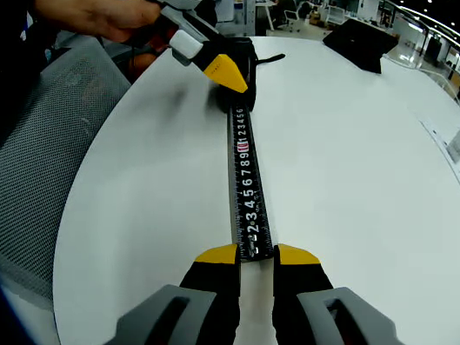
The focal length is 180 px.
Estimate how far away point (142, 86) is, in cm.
29.6
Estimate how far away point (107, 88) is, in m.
0.259
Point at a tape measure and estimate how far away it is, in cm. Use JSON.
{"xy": [252, 239], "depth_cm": 11.3}
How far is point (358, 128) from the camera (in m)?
0.227
